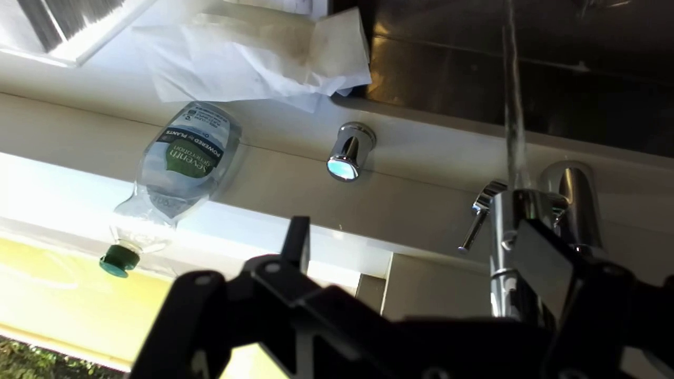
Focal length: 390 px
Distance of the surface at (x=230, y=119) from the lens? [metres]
I'd say 0.492 metres.
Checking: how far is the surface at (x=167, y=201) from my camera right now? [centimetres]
It's roughly 42.0 centimetres from the lens.
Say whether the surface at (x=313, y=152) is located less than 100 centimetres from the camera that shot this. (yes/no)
Yes.
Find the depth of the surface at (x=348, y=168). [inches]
I'd say 17.1 inches.
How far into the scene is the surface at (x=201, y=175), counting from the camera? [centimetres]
Its depth is about 44.1 centimetres.
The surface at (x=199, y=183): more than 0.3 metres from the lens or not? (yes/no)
Yes.
